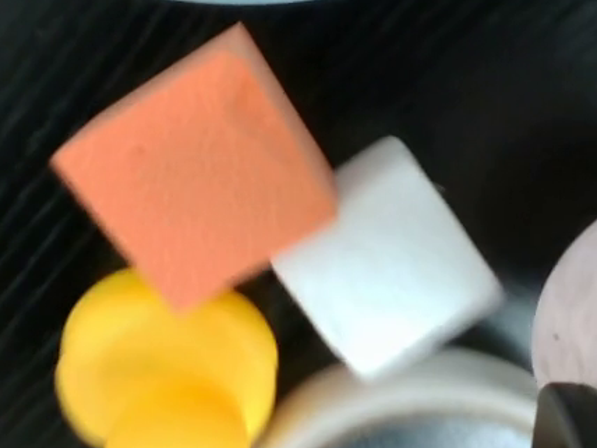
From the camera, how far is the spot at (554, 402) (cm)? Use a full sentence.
The spot at (554, 402) sits 11.0cm from the camera.
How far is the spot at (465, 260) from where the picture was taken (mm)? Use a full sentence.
From the viewpoint of this photo, the spot at (465, 260) is 178mm away.
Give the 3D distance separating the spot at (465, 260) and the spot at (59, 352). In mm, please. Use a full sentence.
The direct distance between the spot at (465, 260) and the spot at (59, 352) works out to 102mm.
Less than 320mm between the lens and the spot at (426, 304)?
yep
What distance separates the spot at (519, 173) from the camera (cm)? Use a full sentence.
The camera sees the spot at (519, 173) at a depth of 20.3cm.
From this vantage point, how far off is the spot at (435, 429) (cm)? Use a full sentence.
The camera sees the spot at (435, 429) at a depth of 21.6cm.
